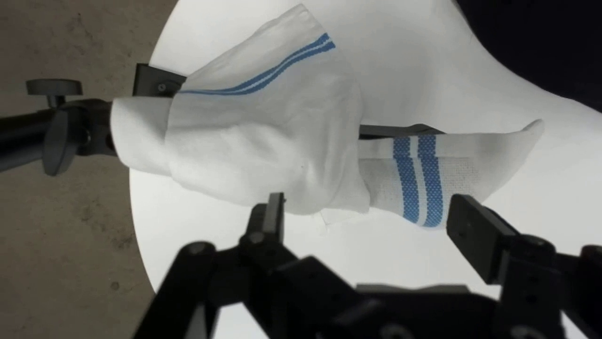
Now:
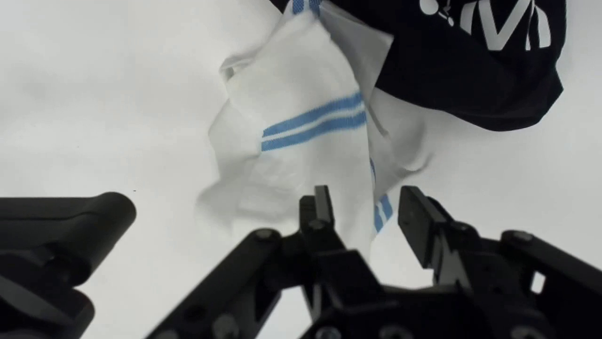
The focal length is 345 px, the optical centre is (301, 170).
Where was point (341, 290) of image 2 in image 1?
on the gripper
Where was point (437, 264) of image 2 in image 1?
on the gripper
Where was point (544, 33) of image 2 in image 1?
out of view
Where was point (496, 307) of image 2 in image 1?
on the gripper
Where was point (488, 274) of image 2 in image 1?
on the gripper
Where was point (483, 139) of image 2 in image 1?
out of view
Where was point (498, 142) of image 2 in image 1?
out of view
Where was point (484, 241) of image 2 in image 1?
on the gripper
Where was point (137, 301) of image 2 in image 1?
hidden
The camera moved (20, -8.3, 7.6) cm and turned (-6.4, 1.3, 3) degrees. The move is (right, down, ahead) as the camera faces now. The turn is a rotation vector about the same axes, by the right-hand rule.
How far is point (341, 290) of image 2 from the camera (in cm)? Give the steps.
Match in image 1: it moves with the camera, so can't triangulate
Depth ≈ 8.9 cm
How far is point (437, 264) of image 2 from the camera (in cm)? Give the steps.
Match in image 1: it moves with the camera, so can't triangulate
Depth ≈ 13.0 cm
